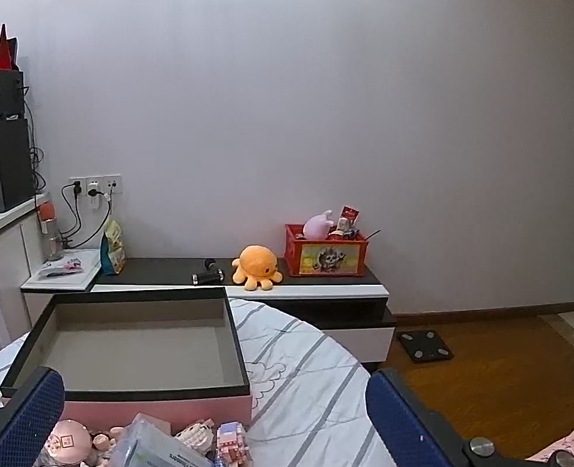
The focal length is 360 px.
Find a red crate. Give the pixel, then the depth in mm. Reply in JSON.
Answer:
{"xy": [325, 252], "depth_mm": 1484}

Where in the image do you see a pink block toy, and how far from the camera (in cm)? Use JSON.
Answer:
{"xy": [231, 445], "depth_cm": 28.0}

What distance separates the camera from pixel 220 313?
1.836ft

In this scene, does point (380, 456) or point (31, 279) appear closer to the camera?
point (380, 456)

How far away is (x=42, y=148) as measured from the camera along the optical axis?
1328 millimetres

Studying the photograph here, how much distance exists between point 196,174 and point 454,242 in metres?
1.390

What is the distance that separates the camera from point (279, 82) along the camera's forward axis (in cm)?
146.9

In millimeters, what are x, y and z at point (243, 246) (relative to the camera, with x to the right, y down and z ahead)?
(-197, 61, 1644)

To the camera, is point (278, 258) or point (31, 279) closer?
point (31, 279)

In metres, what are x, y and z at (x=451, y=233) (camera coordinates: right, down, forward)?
(0.906, -0.019, 1.834)

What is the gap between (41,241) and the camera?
1313 mm

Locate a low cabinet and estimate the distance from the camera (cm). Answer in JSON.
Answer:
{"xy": [161, 272], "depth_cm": 141.9}

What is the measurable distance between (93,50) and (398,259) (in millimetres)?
1754

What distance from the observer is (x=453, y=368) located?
157.0 cm

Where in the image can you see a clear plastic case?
[161,466]

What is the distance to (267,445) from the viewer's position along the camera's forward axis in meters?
0.330

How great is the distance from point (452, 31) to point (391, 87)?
1.747 feet

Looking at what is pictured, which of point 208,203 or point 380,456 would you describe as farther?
point 208,203

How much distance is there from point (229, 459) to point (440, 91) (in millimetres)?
1822

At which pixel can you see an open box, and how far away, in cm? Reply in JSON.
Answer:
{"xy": [132, 354], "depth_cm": 44.4}

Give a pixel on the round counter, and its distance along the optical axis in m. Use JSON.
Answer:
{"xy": [308, 454], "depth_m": 0.323}

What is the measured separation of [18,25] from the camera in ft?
3.696

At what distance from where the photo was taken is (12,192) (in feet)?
3.702
